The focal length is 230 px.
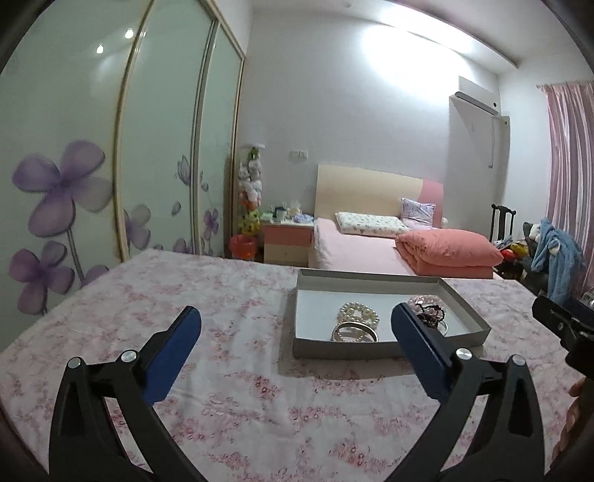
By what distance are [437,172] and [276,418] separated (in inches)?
110.38

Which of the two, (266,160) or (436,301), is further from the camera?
(266,160)

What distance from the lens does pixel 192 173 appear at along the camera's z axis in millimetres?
1455

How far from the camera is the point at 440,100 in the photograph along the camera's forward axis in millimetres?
1956

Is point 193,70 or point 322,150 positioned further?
point 322,150

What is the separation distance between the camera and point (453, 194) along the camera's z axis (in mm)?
2272

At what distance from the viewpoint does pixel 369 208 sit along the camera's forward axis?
228.9cm

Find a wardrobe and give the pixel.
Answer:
[74,167]

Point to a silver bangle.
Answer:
(355, 332)

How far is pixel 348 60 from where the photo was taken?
6.231 feet

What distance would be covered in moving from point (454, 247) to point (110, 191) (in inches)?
71.03

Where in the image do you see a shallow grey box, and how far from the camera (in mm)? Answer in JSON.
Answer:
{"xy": [375, 350], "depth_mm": 258}

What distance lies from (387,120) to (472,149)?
1.249 metres

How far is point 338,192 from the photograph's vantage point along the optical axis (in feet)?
7.437

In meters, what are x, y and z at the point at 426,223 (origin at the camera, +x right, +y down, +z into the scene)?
(1.381, -0.193, 2.158)

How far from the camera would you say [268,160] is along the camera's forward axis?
7.427 feet

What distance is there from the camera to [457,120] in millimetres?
2010

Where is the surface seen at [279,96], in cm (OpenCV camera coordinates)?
(-17.5, -152.2, 206.1)

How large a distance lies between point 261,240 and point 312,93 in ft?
5.364

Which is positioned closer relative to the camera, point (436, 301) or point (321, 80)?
point (436, 301)
